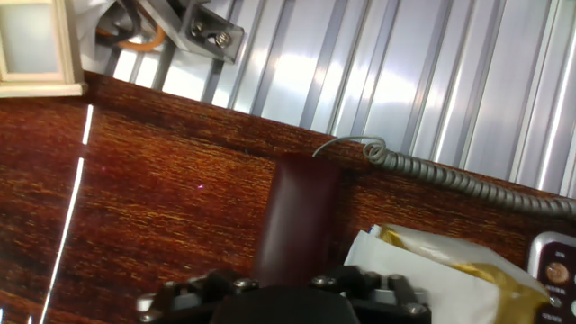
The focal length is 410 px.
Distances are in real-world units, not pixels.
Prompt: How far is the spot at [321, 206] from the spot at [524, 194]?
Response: 0.145 meters

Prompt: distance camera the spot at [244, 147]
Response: 0.307 meters

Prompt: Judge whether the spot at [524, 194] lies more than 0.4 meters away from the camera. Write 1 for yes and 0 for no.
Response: 0

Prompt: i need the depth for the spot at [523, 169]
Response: 0.304 meters

